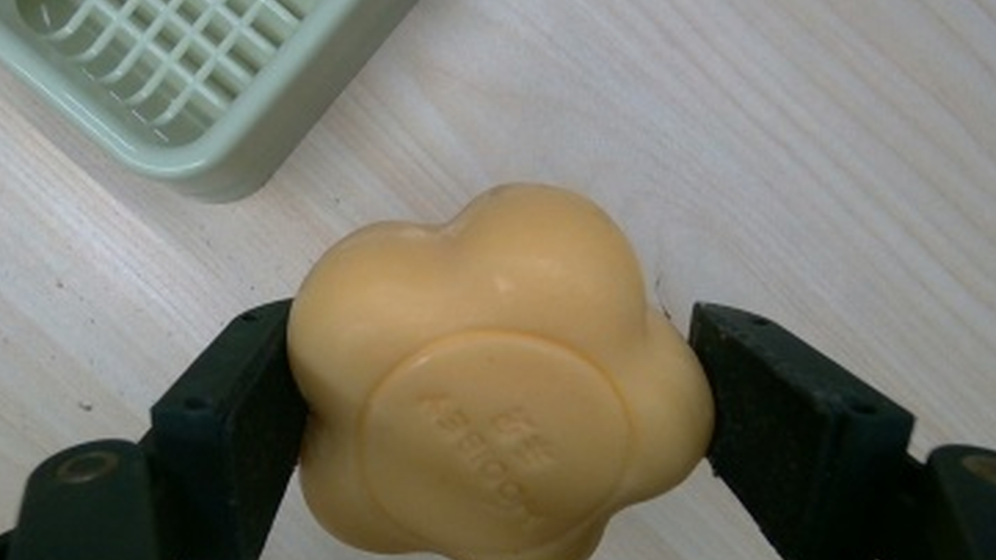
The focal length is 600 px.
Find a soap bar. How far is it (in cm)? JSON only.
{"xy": [503, 384], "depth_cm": 7.4}
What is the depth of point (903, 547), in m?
0.07
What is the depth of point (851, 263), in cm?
17.7
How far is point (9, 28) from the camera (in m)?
0.14
